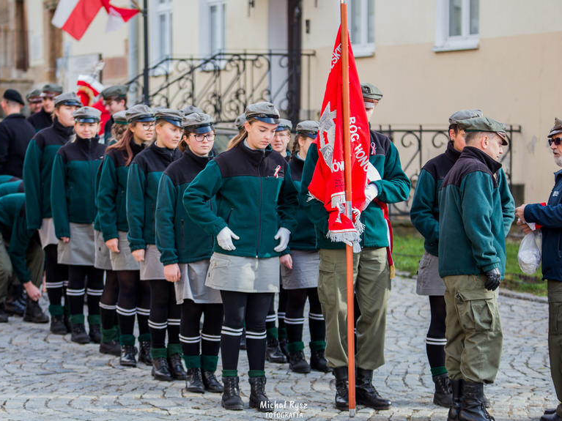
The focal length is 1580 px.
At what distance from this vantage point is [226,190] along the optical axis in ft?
32.8

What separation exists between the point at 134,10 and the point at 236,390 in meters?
14.0

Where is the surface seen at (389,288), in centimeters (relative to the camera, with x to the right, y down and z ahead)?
(69, 50, 1008)

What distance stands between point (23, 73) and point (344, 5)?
38.6 meters

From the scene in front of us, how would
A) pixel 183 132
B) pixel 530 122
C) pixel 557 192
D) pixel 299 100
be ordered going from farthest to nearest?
pixel 299 100 → pixel 530 122 → pixel 183 132 → pixel 557 192

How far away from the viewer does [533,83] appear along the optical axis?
2057 cm

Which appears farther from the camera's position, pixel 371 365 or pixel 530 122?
pixel 530 122

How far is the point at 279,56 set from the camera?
2764cm

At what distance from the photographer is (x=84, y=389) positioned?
1072cm

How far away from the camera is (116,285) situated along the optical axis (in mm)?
12628

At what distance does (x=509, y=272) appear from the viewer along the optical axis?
17254mm

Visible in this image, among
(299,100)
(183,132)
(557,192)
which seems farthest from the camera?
(299,100)

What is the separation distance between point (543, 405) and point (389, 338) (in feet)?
11.5

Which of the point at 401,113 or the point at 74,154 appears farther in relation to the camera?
the point at 401,113

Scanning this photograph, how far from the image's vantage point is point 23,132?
55.6 feet

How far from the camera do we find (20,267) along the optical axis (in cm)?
1438

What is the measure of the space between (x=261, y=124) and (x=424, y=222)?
3.90 ft

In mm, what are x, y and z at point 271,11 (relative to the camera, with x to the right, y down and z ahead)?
(-169, -3532, 28066)

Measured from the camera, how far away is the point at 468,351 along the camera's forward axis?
29.5 feet

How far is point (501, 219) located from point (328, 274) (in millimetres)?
1328

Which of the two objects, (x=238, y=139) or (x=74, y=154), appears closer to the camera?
(x=238, y=139)

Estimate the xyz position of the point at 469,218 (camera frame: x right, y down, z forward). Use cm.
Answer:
(105, 4, 882)

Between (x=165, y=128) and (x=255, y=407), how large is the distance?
8.24 ft
